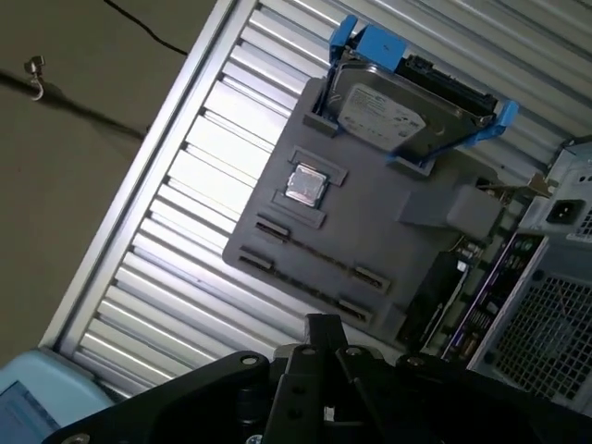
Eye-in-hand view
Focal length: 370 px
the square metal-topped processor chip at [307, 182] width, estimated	0.03 metres
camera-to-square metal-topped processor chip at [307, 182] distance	0.35 metres
